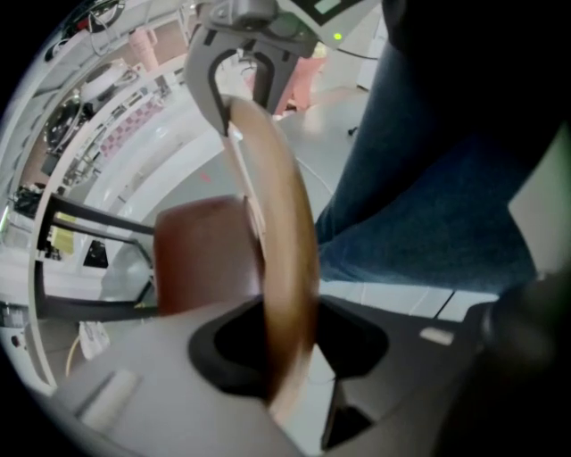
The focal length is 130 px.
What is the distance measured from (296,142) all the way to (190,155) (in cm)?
100.2

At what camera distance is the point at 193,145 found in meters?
1.07

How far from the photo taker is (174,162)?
1015 millimetres

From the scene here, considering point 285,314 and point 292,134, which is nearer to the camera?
point 285,314

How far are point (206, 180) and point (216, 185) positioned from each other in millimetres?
101

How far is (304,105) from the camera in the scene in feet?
3.66

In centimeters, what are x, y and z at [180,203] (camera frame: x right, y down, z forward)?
(-73.5, -17.6, 78.5)

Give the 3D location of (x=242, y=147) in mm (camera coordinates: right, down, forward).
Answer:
(-353, -648, 953)

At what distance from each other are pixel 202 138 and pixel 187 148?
178 mm

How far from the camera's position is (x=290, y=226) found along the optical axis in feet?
0.27

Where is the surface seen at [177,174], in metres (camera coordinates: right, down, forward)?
(-0.993, -0.490, 0.973)

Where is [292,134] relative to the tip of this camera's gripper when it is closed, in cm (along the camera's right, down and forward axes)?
(4.2, -85.1, 89.0)

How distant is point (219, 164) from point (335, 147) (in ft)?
3.03

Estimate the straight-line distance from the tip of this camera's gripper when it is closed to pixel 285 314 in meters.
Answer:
0.04

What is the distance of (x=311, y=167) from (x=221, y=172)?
0.64 m

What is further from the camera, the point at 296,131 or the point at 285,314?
the point at 296,131

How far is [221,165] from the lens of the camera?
2.880ft

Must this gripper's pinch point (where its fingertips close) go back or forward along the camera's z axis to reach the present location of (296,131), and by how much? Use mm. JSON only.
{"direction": "forward", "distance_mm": 902}

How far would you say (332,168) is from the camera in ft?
2.94

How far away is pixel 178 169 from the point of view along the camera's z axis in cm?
98.9

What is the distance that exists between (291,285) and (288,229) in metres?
0.03

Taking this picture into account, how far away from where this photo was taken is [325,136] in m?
1.00

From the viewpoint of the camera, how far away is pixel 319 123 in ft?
3.46
